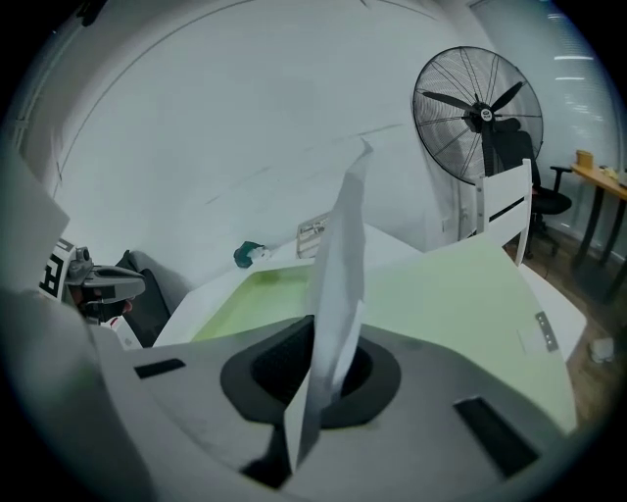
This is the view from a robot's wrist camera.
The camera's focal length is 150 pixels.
> Tell me the distance between the camera and point 251,277. Measure in millimetres. Roughly is fine.
359 millimeters
> Point 212,176 is how far from the camera? Measure in millimetres. Roughly is fine.
519 millimeters
> What's the camera depth reading for point 261,202? Measure in millimetres. Roughly is fine.
606 millimeters
> Is point 176,252 nearer to the camera than point 437,185, or the other way round?
point 176,252
> Camera-to-point 252,288 range? Measure in millimetres. Roughly is fine.
376 millimeters
> What's the depth to point 416,233? Measure in millimetres. Roughly is fine.
856 millimeters
